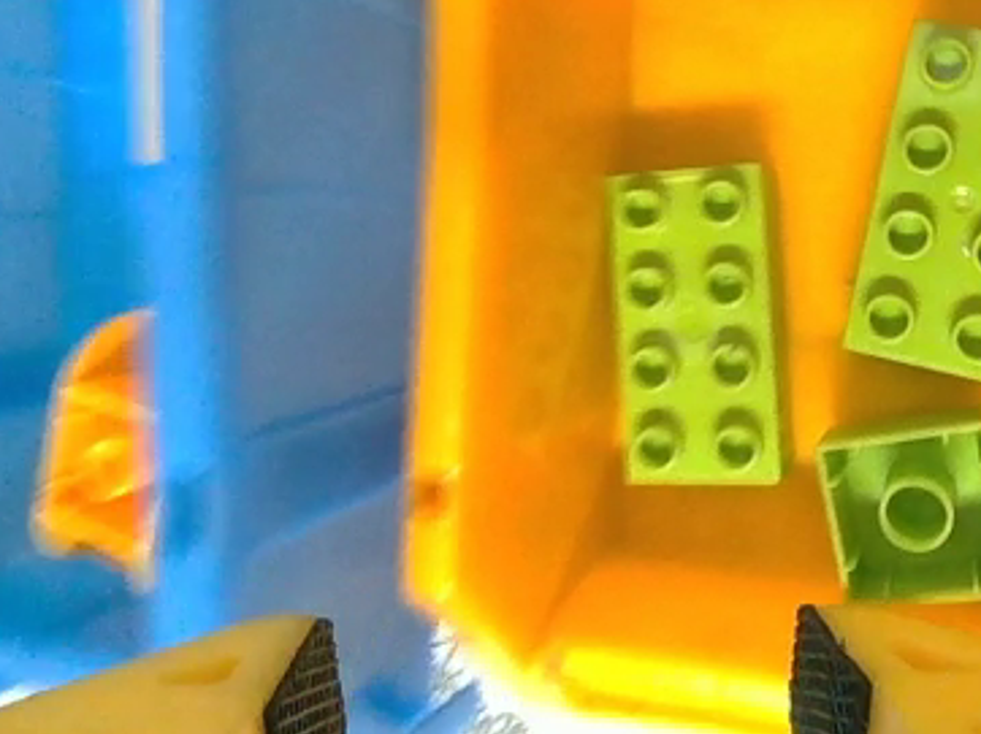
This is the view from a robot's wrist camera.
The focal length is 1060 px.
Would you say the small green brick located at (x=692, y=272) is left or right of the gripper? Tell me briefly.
To reach the small green brick located at (x=692, y=272), the hand has to go right.
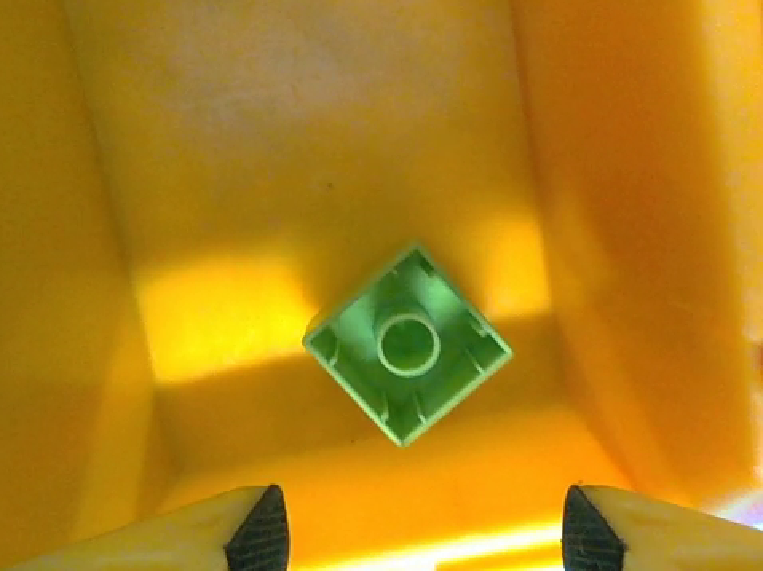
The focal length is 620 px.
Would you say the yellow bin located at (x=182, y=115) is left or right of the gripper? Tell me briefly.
To reach the yellow bin located at (x=182, y=115), the hand has to go left.
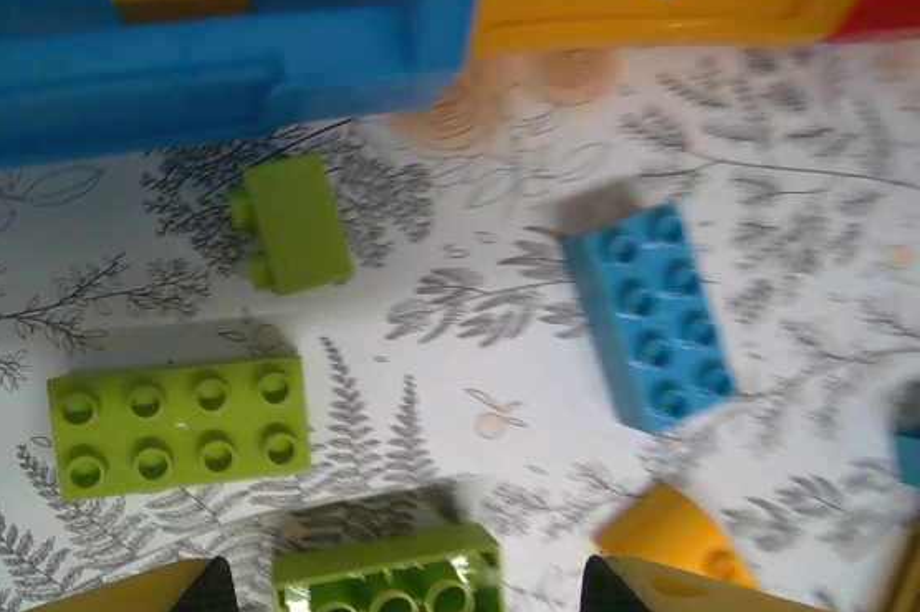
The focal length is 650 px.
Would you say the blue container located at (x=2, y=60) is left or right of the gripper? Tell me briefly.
To reach the blue container located at (x=2, y=60), the hand has to go left.
